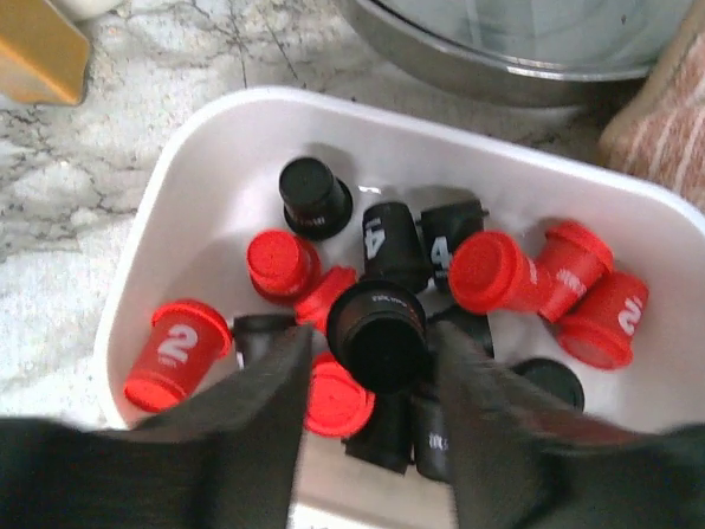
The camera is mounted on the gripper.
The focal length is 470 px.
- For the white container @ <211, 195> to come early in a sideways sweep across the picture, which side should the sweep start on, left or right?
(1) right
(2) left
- (2)
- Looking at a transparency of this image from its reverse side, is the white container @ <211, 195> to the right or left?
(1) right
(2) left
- (1)
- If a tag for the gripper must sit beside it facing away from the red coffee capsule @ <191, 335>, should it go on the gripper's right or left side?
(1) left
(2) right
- (2)
